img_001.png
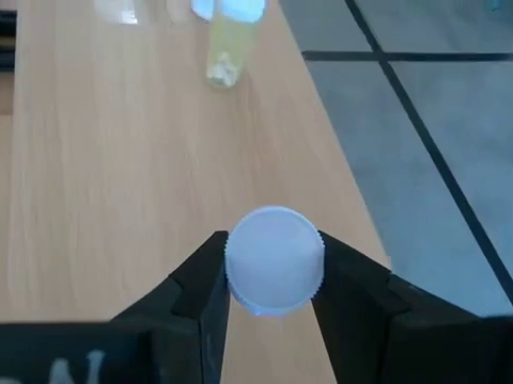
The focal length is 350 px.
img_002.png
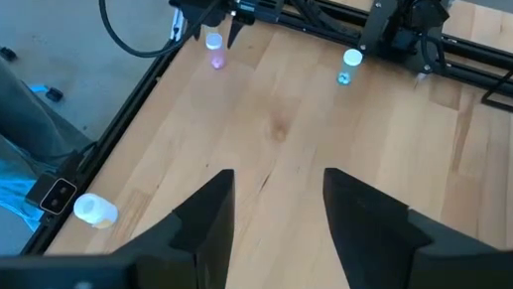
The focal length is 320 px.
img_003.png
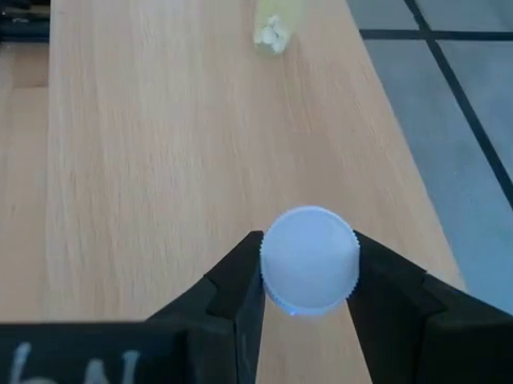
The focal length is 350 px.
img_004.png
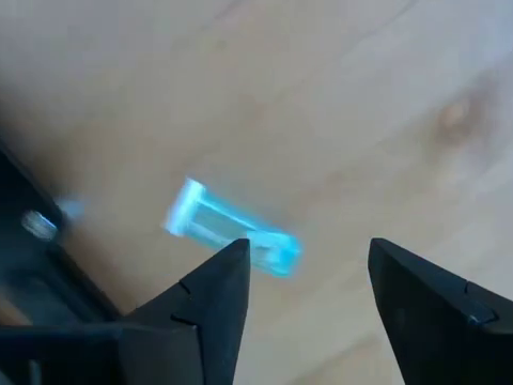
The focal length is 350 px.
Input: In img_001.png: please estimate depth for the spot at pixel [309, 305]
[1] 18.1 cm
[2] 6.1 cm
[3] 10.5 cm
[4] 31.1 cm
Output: 1
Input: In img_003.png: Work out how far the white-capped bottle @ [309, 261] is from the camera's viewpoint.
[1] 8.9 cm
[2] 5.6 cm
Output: 1
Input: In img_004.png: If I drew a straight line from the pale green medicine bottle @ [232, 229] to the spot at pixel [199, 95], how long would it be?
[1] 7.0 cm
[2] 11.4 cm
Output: 1
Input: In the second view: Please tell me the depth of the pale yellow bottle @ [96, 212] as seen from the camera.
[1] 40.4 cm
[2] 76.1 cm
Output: 1
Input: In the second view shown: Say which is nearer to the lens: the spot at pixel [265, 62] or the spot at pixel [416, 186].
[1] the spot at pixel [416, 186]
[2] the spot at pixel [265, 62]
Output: 1
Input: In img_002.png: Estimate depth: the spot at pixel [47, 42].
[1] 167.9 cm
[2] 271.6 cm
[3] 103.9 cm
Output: 1
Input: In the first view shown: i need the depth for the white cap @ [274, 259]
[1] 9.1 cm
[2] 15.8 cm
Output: 1
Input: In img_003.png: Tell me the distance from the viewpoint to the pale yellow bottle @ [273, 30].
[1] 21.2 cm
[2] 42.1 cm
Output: 1
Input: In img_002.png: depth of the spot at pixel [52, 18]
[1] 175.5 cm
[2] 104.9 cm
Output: 1
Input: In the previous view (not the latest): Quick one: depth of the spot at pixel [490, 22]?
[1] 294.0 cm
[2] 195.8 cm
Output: 2
